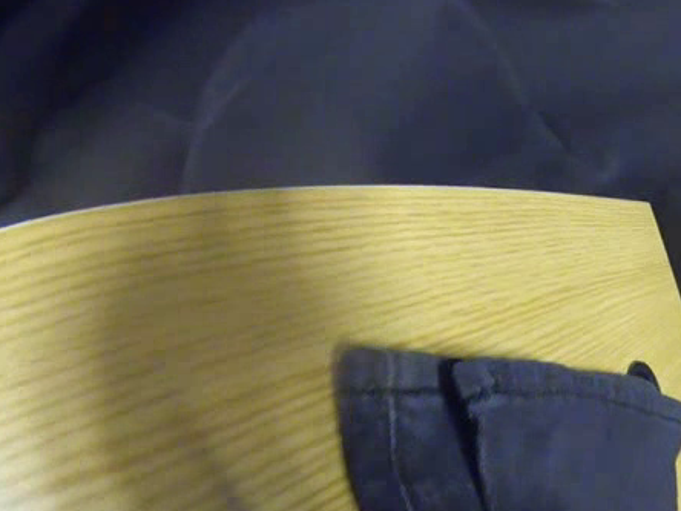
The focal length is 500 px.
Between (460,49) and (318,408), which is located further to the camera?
(460,49)

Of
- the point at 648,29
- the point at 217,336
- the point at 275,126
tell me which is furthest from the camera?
the point at 275,126

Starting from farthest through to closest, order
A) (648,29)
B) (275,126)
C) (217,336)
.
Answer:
1. (275,126)
2. (648,29)
3. (217,336)

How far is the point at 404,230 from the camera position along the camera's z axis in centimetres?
15.4

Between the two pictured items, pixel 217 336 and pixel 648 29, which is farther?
pixel 648 29

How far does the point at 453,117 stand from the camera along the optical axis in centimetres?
33.4

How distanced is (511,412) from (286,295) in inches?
3.01

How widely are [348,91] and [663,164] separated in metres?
0.231

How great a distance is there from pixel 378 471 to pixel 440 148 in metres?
0.275

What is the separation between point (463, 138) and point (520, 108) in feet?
0.152

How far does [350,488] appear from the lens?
0.118 metres

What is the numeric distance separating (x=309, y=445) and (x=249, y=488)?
0.021 m

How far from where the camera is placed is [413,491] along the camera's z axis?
118 mm

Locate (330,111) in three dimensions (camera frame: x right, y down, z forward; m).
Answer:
(-0.017, -0.114, 0.342)

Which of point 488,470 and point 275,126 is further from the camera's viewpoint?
point 275,126

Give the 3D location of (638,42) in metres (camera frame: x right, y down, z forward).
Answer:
(0.167, -0.175, 0.260)

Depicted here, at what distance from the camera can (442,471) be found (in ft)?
0.395

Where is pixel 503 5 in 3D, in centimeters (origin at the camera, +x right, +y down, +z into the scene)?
(7.8, -19.3, 28.2)

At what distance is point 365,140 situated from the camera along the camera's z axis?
0.345 m

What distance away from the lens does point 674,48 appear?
250 mm

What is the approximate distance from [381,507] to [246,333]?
0.205ft

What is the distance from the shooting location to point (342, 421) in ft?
0.407

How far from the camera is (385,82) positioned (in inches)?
13.06
